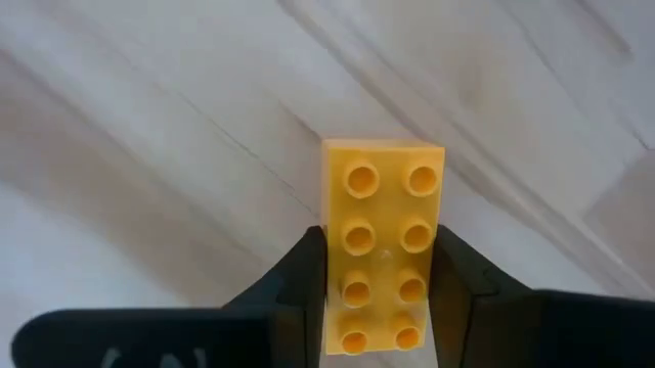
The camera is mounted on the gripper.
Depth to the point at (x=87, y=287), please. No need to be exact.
0.13 m.
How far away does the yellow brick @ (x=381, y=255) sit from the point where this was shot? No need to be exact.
0.09 m.
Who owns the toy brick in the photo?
The photo can't show who owns the toy brick, so I can't tell.
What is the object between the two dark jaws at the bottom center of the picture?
It is a toy building brick with round hollow studs.
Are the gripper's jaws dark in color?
Yes, they are black.
